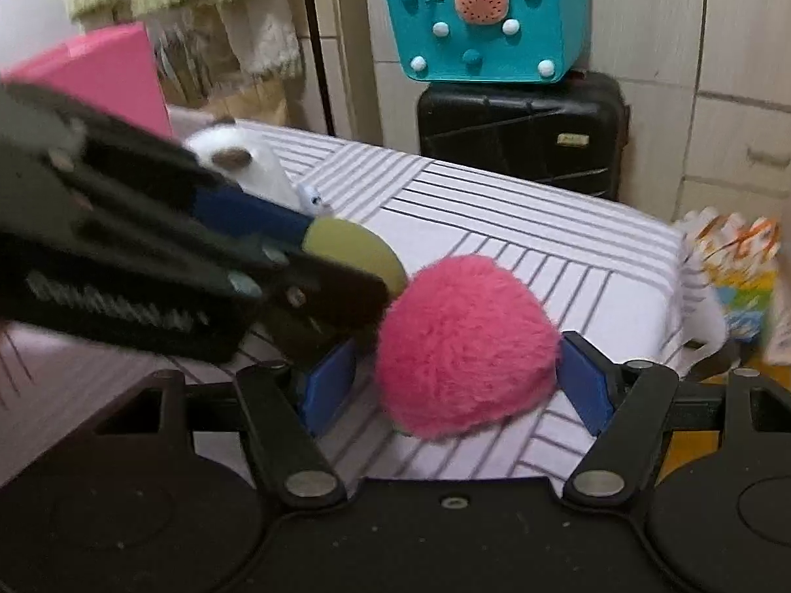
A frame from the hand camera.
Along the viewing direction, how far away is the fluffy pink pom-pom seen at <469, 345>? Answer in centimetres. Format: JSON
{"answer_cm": 13.3}

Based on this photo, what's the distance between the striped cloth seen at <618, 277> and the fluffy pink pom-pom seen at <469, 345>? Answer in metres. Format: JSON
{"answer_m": 0.095}

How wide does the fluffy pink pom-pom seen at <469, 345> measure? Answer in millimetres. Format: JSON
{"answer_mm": 53}

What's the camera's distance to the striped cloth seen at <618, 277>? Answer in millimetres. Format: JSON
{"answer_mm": 200}

